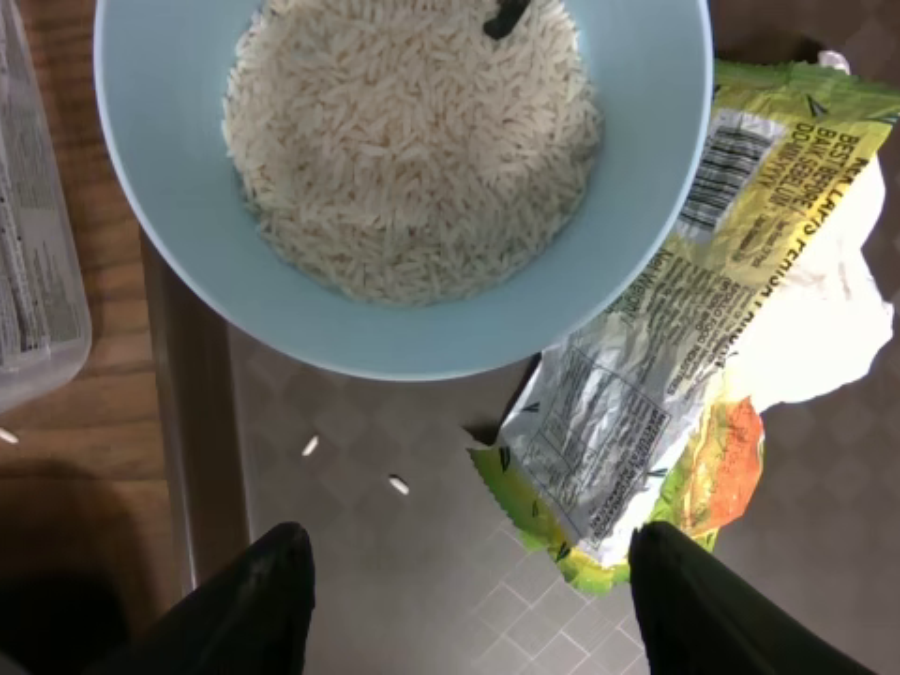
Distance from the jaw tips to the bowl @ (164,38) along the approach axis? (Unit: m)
about 0.072 m
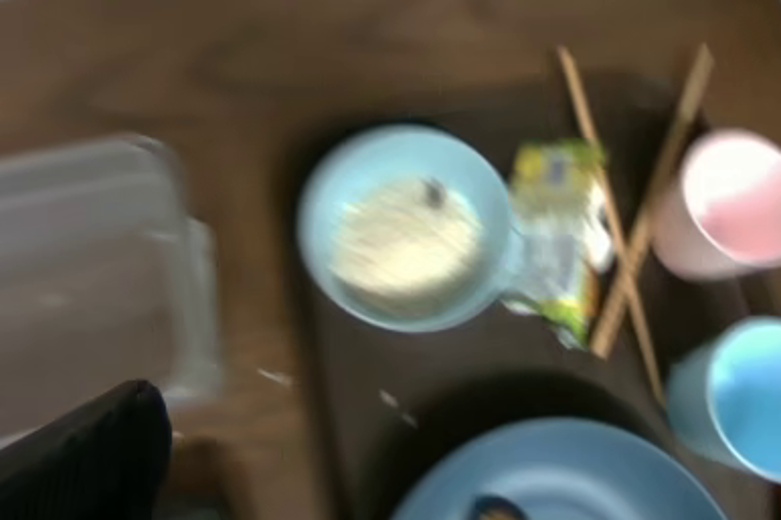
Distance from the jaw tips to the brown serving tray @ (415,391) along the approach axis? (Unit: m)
about 0.223 m
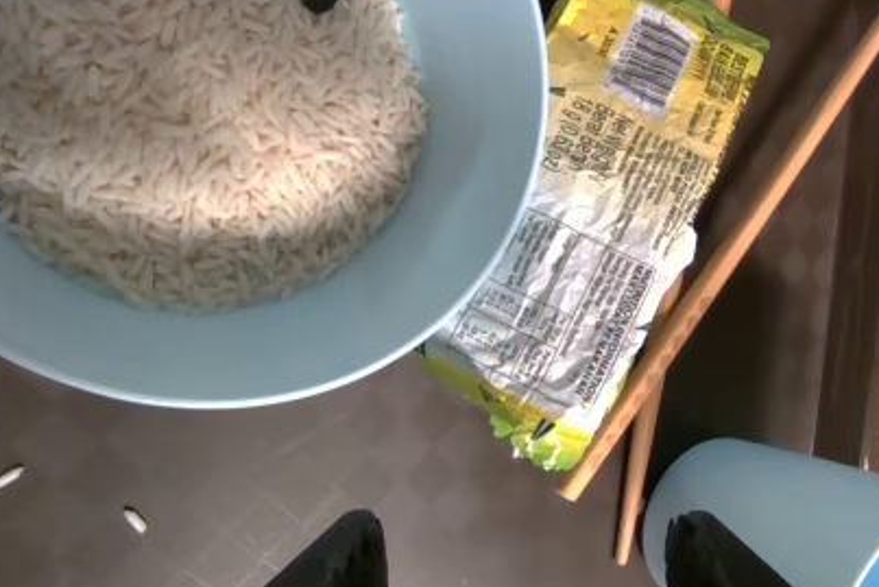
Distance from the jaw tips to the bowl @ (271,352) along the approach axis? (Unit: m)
about 0.054 m
